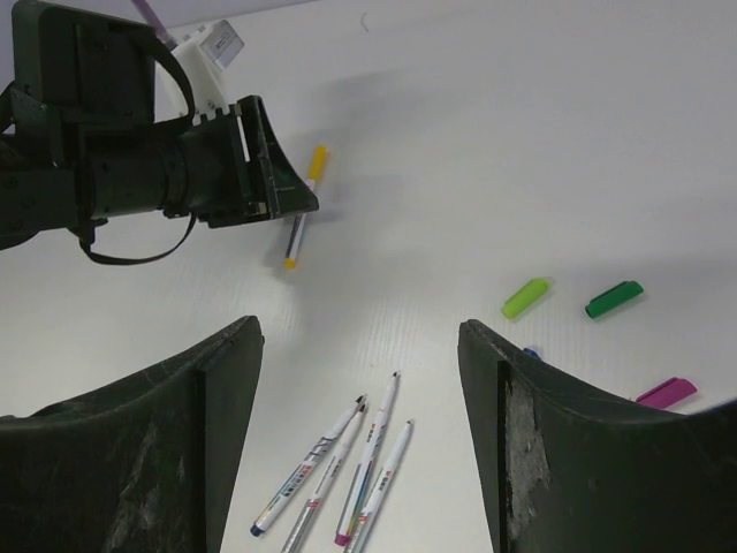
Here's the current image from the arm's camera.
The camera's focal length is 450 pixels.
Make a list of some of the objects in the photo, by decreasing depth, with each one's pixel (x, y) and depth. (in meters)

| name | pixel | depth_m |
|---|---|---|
| white marker | [293, 484] | 0.358 |
| light green marker cap | [536, 287] | 0.356 |
| white marker | [337, 462] | 0.354 |
| white marker | [359, 489] | 0.338 |
| dark green marker cap | [623, 292] | 0.335 |
| white marker | [367, 515] | 0.329 |
| pink marker cap | [675, 389] | 0.301 |

